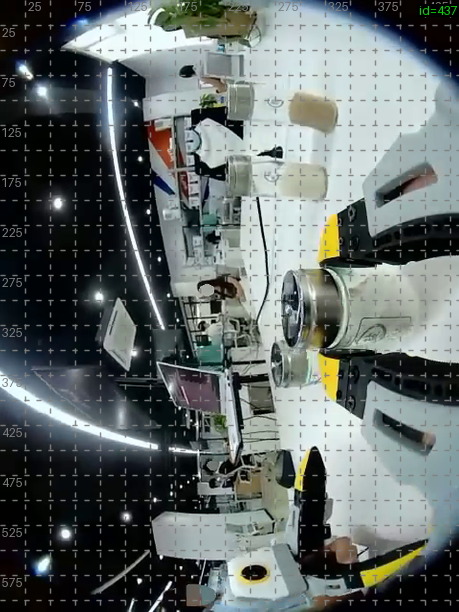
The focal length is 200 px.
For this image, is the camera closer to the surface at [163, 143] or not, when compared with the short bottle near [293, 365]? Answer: No
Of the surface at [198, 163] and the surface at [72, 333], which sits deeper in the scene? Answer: The surface at [72, 333]
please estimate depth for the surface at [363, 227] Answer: 0.2 feet
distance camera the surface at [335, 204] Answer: 0.6 feet
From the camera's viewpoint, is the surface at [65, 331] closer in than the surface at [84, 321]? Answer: Yes
